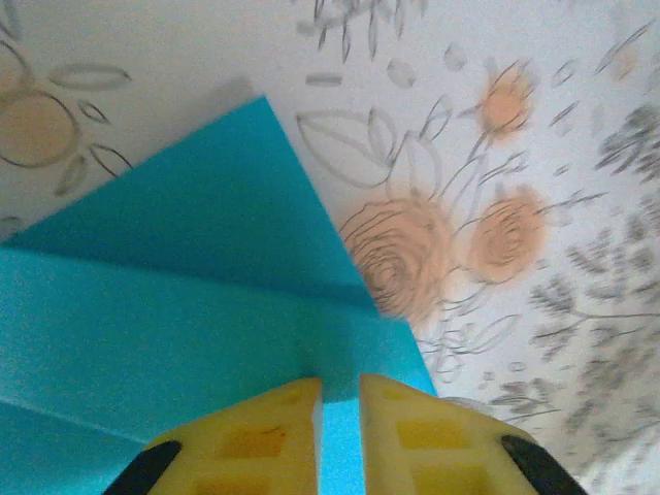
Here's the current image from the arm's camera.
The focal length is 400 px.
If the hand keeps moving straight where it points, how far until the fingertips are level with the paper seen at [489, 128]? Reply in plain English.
Roughly 39 millimeters.
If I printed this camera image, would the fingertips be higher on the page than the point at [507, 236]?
No.
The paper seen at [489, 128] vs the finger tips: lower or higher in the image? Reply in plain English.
The paper seen at [489, 128] is higher in the image.
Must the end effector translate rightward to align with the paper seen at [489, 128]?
yes
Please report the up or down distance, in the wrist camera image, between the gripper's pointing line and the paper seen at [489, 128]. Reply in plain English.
Around 54 millimeters up, I think.
